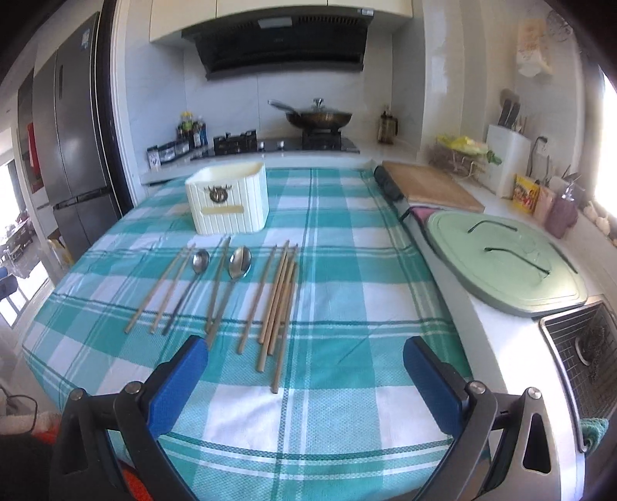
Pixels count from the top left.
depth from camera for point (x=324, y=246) 44.3cm
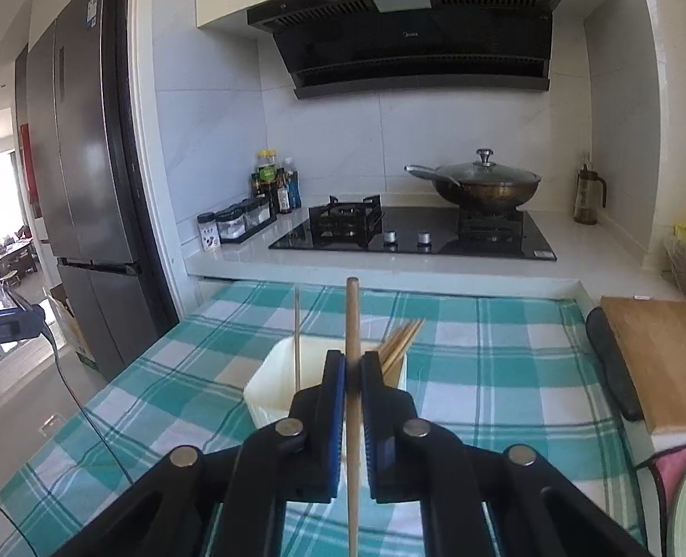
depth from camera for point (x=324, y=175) 128.3cm
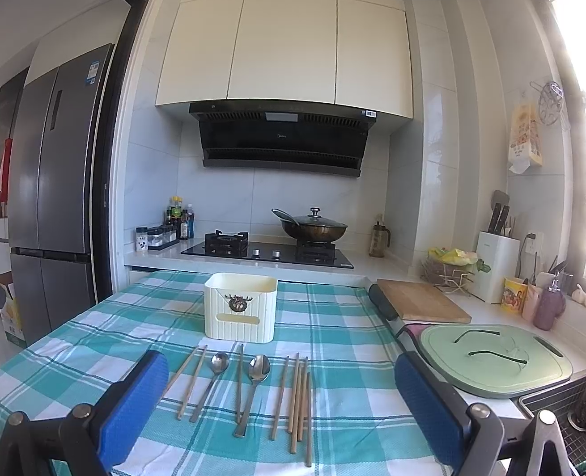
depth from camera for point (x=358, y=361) 52.8cm
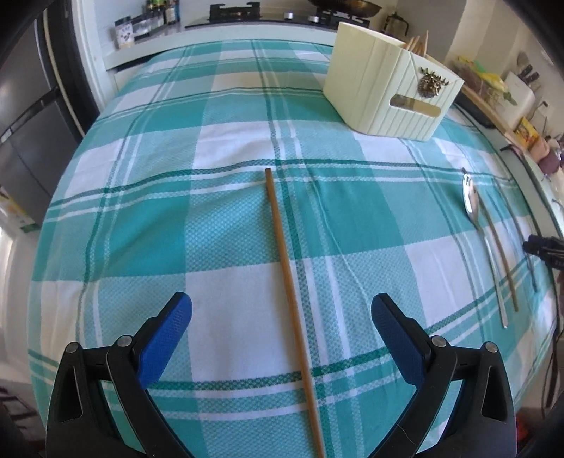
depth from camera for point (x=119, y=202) 15.8cm
